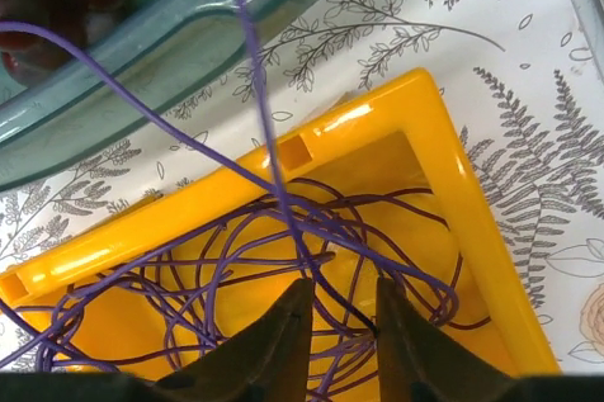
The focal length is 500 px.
(1) If the teal fruit basket seen at (10, 136) were pushed sideways toward the image's nearest edge, would it go left or right?
Solution: left
(2) Does the teal fruit basket seen at (10, 136) appear somewhere other than right of the photo's centre?
Solution: yes
